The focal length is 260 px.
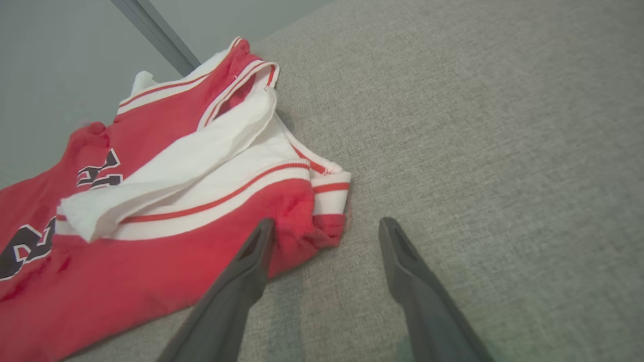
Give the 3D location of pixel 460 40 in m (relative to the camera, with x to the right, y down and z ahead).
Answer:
(0.081, -0.082, 0.153)

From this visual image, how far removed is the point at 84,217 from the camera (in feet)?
0.422

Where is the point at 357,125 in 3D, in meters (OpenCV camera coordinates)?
(0.019, -0.030, 0.141)

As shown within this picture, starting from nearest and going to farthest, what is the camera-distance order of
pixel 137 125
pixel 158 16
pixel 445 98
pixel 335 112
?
1. pixel 445 98
2. pixel 335 112
3. pixel 137 125
4. pixel 158 16

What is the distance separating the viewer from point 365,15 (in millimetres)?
216

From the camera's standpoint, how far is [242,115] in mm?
144

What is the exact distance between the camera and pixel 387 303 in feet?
0.291

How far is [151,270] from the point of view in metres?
0.122

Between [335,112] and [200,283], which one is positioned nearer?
[200,283]

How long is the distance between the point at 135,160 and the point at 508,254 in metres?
0.226

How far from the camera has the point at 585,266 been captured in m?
0.076

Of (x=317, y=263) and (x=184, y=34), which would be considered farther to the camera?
(x=184, y=34)

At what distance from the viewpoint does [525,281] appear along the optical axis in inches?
3.12

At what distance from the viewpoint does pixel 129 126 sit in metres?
0.209

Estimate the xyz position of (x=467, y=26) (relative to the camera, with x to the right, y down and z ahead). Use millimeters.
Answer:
(88, -93, 159)

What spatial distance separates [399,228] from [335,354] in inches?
1.99

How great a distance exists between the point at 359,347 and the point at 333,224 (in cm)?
4.7

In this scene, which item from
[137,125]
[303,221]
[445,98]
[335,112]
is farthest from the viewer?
[137,125]

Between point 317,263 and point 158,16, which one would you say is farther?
point 158,16

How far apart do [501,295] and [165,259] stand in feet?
0.468

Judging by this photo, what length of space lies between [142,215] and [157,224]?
11mm

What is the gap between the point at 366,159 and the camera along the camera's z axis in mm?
126

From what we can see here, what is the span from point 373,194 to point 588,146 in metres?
0.084
